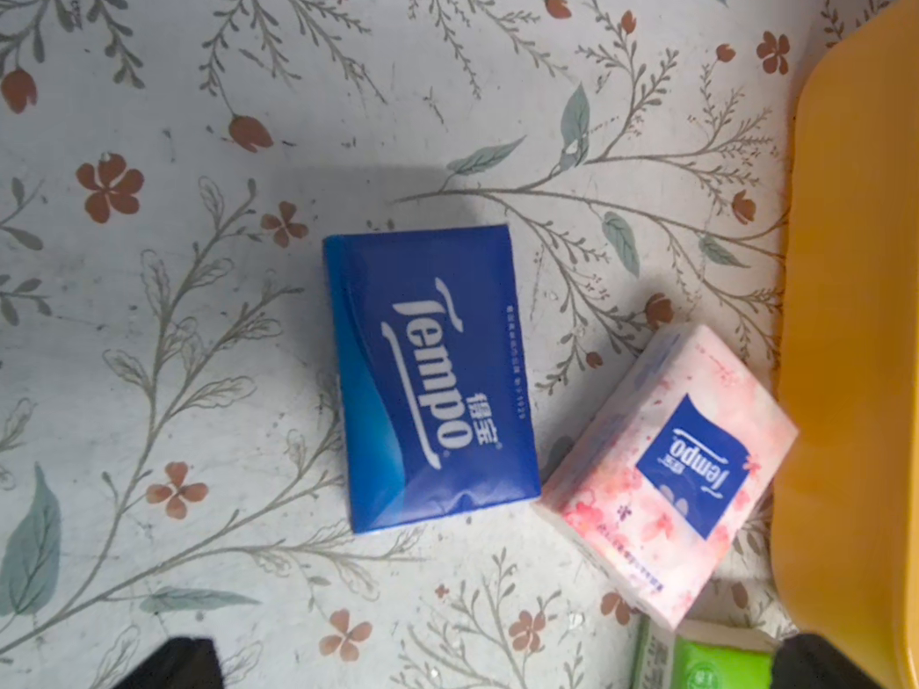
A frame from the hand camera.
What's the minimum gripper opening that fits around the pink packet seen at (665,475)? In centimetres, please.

5.4 cm.

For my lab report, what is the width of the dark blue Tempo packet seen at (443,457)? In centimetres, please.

5.0 cm.

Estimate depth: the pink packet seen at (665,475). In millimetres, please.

176 mm.

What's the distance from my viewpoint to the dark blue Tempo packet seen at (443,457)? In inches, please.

6.2 in.

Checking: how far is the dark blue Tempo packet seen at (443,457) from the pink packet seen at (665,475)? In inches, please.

2.7 in.

